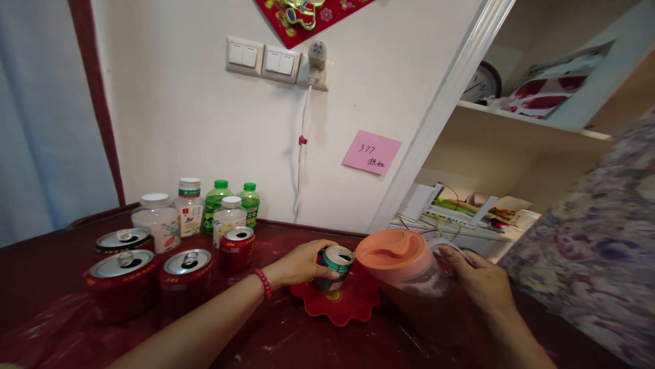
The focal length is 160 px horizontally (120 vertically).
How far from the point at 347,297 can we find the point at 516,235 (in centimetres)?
83.8

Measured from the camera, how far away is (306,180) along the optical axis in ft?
1.710

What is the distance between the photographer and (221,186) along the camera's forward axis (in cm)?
42.7

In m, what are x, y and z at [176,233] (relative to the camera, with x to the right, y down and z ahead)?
(-0.342, 0.154, 0.379)

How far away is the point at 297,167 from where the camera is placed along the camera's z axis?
19.41 inches

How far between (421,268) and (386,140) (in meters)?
0.409

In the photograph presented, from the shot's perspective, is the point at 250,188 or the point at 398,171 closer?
the point at 250,188

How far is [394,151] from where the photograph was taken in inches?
19.04

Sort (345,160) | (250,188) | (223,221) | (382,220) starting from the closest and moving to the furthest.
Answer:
(223,221) → (250,188) → (345,160) → (382,220)

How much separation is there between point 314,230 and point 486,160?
1.124m

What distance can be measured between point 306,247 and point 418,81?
590mm

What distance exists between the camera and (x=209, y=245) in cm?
43.2

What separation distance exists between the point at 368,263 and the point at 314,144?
399 mm

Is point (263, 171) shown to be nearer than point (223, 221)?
No

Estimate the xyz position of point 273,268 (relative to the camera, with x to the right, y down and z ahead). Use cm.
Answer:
(-7.6, 17.3, 25.2)

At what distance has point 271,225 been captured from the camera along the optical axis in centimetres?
56.4

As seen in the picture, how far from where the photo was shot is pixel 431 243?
25.9cm

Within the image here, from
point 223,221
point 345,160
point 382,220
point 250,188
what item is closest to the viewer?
point 223,221

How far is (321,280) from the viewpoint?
1.039 ft

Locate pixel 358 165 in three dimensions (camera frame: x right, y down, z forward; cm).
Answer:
(11.2, -7.7, 49.6)

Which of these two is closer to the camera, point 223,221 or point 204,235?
point 223,221

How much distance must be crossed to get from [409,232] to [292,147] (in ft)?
1.325

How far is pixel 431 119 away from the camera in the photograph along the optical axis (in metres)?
0.450
